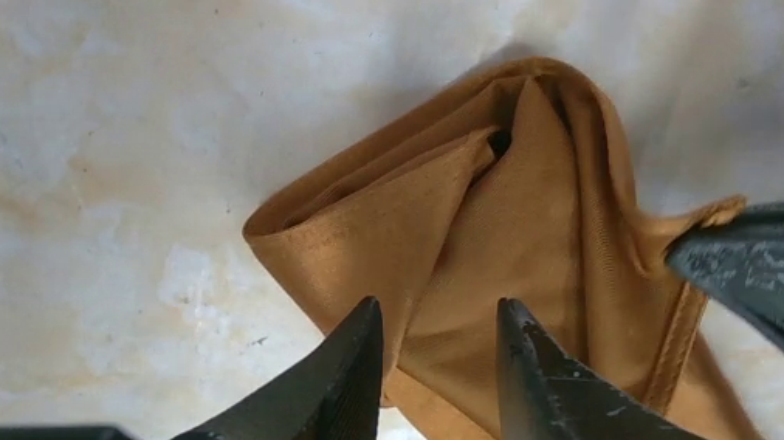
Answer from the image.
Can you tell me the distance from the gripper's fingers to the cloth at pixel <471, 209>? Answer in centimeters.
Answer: 3.6 cm.
